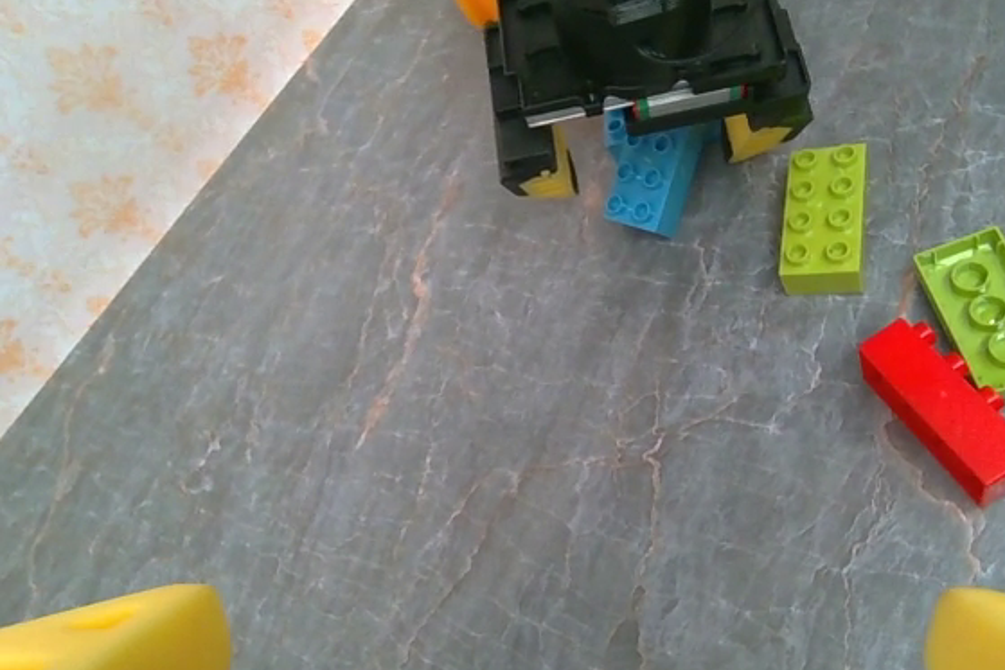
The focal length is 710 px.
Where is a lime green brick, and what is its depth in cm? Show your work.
Location: (824, 212)
Edge pixels: (821, 294), (824, 150)
Apparent span = √((824 − 821)² + (294 − 150)²) = 144 px
Real span ≈ 6.5 cm
Depth = focal length × real span ÷ apparent span = 710 × 6.5 ÷ 144 = 32.0 cm
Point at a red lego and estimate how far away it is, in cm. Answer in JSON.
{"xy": [989, 453], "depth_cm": 22.4}
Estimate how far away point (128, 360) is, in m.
0.514
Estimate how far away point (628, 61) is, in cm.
24.4
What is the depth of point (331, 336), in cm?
42.8
